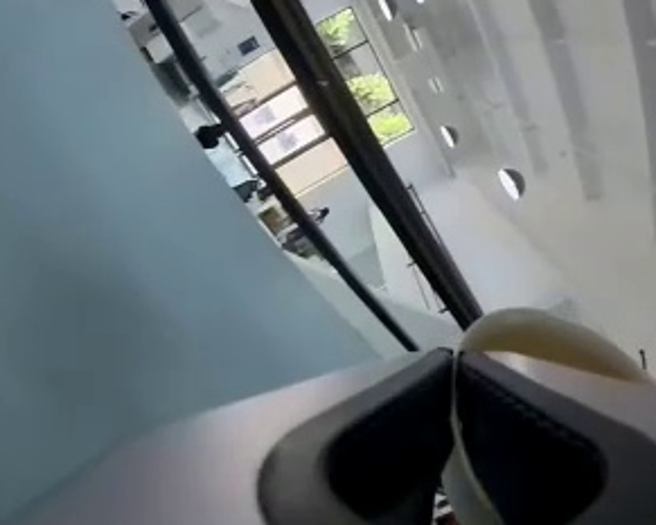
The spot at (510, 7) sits 3.21 m from the camera.
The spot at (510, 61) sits 4.04 m from the camera.
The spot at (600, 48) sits 2.29 m from the camera.
